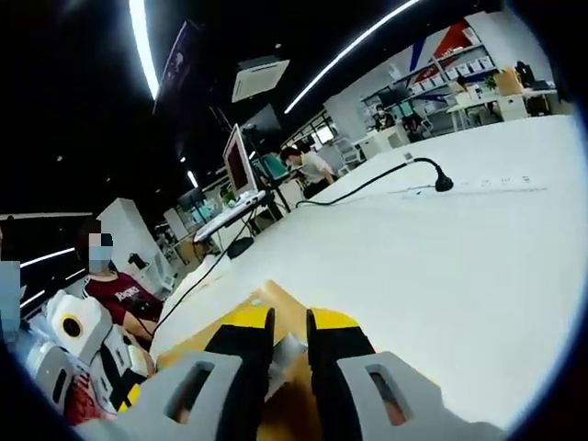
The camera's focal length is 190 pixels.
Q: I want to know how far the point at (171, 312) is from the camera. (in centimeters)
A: 38.0 centimeters
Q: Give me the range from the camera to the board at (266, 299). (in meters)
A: 0.212 meters
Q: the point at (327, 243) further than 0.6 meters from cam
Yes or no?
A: no
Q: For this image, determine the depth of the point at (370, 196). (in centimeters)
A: 43.3 centimeters
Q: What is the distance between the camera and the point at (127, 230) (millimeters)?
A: 3113 millimeters
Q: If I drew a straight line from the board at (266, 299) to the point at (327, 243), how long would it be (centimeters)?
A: 15.8 centimeters
